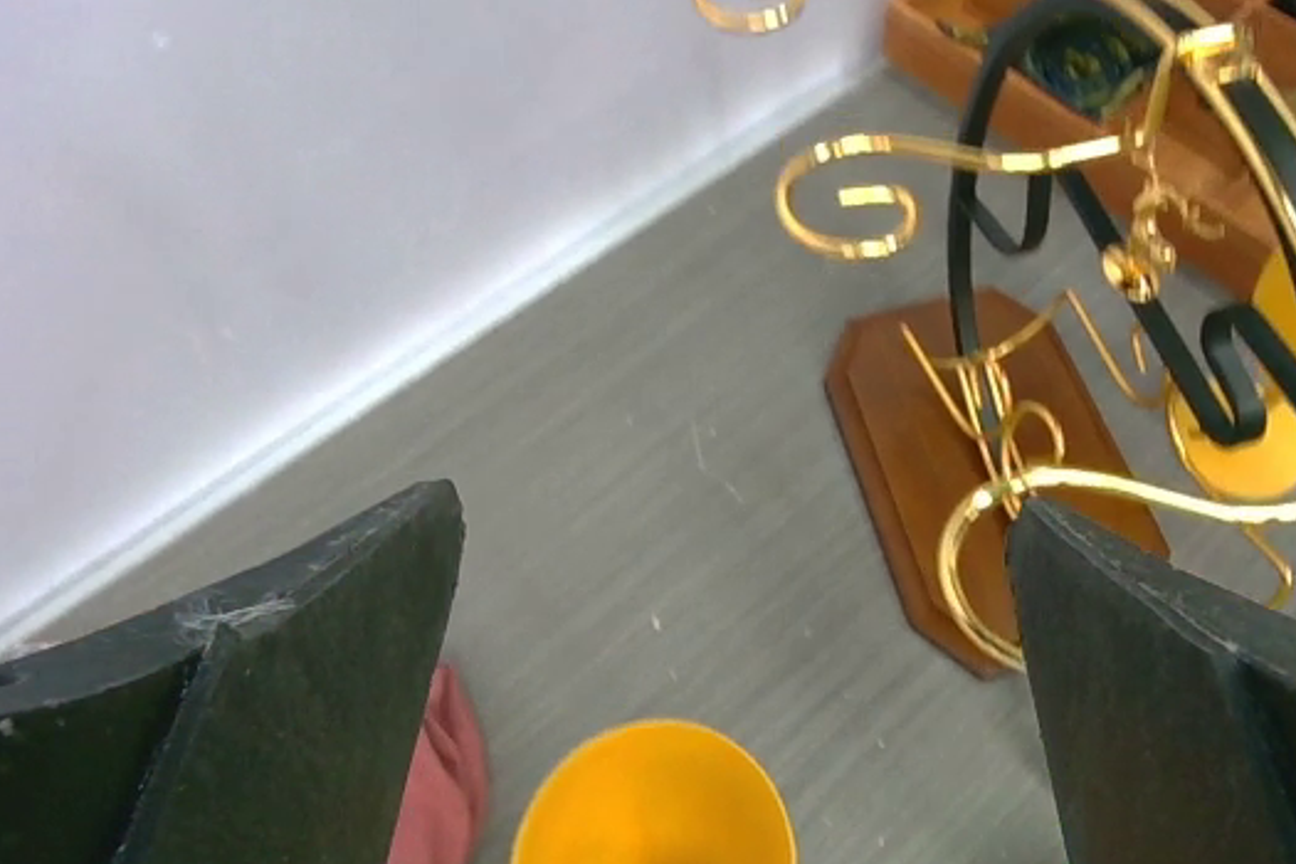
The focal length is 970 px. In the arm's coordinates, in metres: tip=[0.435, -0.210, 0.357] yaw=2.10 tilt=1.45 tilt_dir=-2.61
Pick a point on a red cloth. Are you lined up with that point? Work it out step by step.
Red cloth: at (445, 786)
Spot straight below the gripper: (768, 760)
Gap right in the picture ≈ -0.148 m
Gap up in the picture ≈ 0.019 m, ignoring height (the point only appears below the landing spot because of the viewpoint)
Picture right, in the arm's axes = (cos(yaw), sin(yaw)) = (cos(2.10), sin(2.10)) = (-0.505, 0.863)
Picture up, in the arm's axes = (-sin(yaw), cos(yaw)) = (-0.863, -0.505)
Move = gap right × picture right + gap up × picture up = -0.148 × (-0.505, 0.863) + 0.019 × (-0.863, -0.505) = (0.058, -0.137) m
Goal = tip + move = (0.435, -0.210) + (0.058, -0.137) = (0.493, -0.347) m
Distance to move = √(0.058² + (-0.137)²) = 0.149 m
Lined up (within 0.02 m)? 0.149 ≥ 0.02, so no
